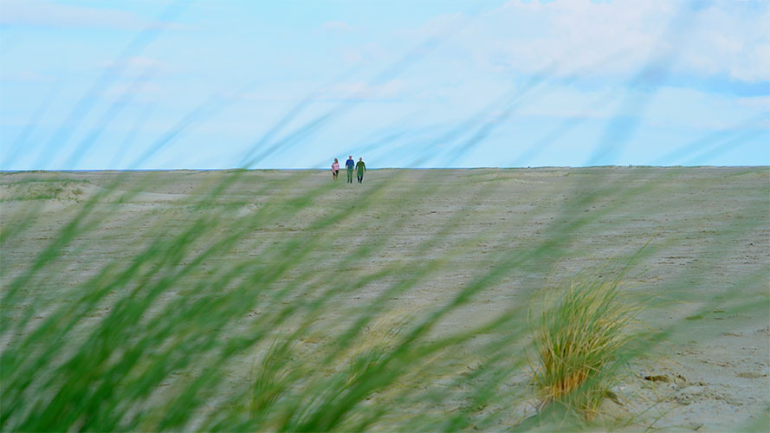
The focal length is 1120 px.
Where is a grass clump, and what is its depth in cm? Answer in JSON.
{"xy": [580, 345], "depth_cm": 449.2}
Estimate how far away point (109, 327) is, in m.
2.601
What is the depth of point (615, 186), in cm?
248.7
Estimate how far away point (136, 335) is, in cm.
260.6
